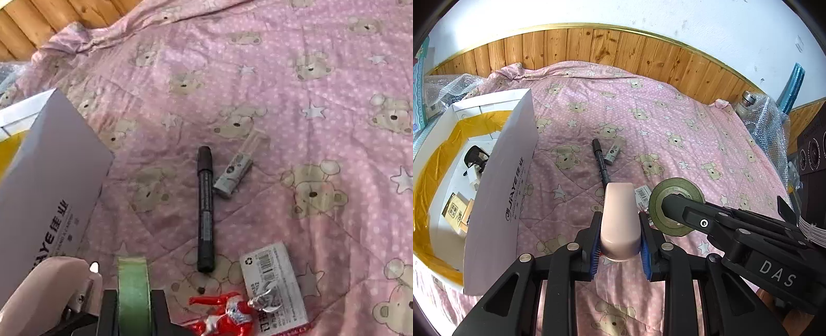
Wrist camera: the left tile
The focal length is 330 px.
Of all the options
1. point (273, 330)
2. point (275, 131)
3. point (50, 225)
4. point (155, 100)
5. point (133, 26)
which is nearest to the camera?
point (273, 330)

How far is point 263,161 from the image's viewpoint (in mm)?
322

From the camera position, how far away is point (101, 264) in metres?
0.30

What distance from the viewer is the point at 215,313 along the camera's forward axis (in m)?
0.22

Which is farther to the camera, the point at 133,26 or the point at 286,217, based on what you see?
the point at 133,26

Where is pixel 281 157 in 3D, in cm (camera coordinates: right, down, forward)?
(7.4, -1.2, 31.7)

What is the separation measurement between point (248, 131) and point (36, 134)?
0.22 m

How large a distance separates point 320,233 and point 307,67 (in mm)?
229

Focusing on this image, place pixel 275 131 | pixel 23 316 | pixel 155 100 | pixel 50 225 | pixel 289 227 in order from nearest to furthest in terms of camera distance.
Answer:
pixel 23 316
pixel 289 227
pixel 50 225
pixel 275 131
pixel 155 100

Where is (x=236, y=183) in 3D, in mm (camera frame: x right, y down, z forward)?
(29, 15, 313)

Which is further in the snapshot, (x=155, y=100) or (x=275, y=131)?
(x=155, y=100)

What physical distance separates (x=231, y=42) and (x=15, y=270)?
1.387ft

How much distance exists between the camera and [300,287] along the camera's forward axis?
22.9 centimetres

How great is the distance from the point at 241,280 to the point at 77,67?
0.56 meters

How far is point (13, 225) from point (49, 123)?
0.11 metres

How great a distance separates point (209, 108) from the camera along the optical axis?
40.5 cm

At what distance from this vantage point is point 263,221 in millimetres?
279

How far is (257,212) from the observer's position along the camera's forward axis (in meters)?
0.29

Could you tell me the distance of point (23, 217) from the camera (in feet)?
0.86

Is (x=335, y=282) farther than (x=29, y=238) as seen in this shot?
No

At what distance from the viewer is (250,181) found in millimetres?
311

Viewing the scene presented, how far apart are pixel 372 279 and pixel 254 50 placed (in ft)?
1.14

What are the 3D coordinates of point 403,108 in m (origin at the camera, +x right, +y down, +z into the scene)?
(0.213, -0.069, 0.303)
